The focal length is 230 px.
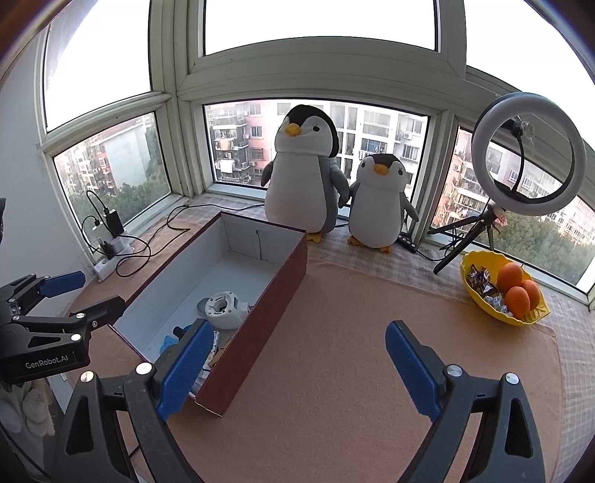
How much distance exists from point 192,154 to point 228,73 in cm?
30.4

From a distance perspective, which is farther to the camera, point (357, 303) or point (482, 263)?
point (482, 263)

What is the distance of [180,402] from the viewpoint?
6.9 centimetres

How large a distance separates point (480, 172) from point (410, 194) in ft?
0.731

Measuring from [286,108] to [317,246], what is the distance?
14.70 inches

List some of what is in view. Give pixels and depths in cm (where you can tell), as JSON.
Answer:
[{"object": "ring light", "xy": [527, 152]}, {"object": "smaller penguin", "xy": [379, 200], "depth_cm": 44.5}]

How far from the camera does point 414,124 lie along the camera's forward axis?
0.411m

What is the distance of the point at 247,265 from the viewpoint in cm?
47.8

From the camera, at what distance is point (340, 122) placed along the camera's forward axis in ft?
1.572

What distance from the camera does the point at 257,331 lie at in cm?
30.2

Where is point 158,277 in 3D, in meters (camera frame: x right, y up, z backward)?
(-0.230, -0.032, -0.326)

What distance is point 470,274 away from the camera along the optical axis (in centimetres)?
40.2

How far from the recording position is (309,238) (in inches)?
21.38

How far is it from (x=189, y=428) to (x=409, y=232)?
624mm

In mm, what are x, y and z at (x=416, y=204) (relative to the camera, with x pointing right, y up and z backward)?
(284, 130, -492)

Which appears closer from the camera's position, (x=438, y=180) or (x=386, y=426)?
(x=386, y=426)

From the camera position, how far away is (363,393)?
28.3cm

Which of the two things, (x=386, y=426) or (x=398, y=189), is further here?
(x=398, y=189)
